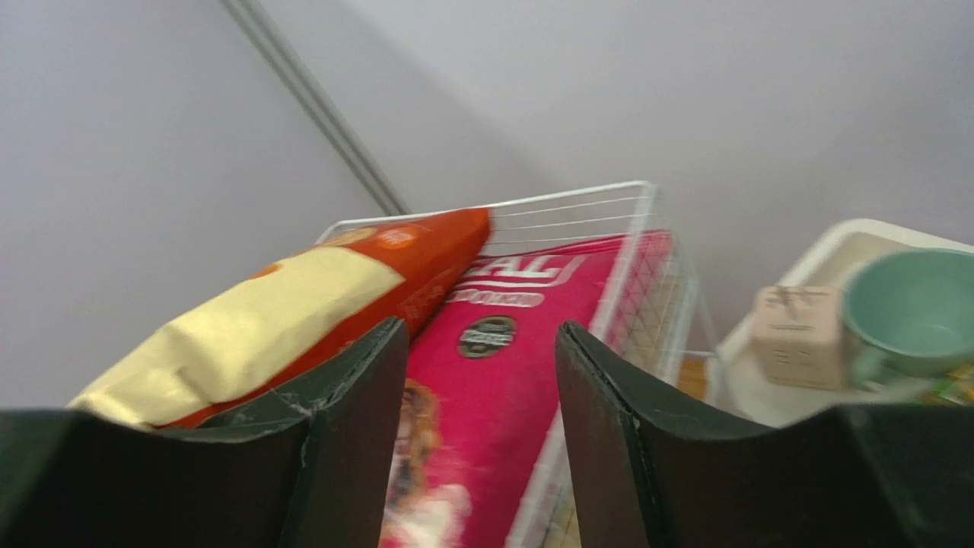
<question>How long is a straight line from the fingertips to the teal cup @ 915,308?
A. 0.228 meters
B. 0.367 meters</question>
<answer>B</answer>
